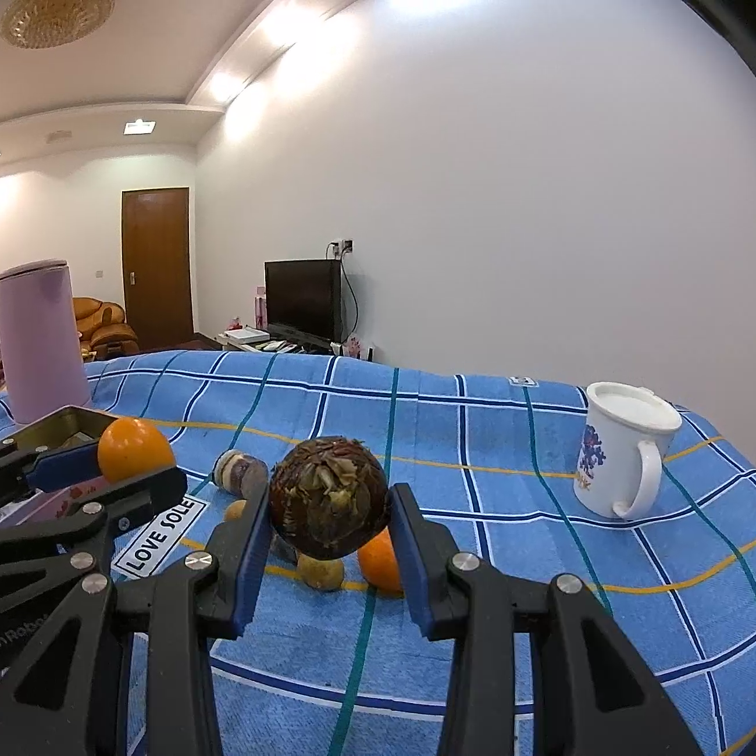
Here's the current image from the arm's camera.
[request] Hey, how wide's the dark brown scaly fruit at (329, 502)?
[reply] About 0.038m across.
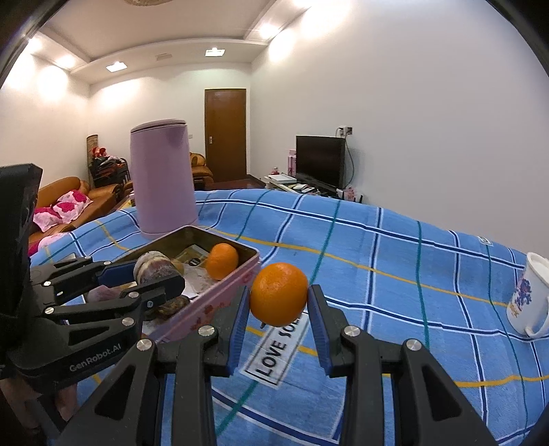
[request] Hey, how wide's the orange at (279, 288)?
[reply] About 0.033m across.
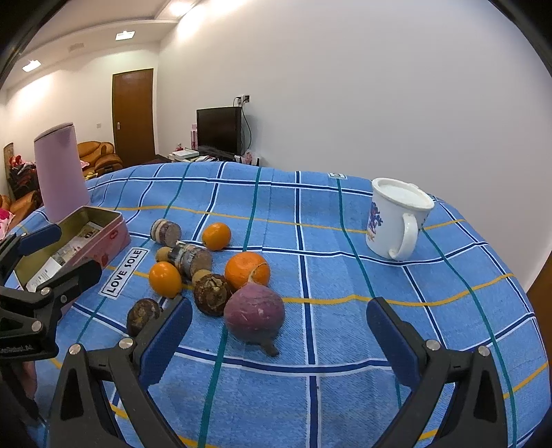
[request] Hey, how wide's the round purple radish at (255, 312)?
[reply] About 0.045m across.
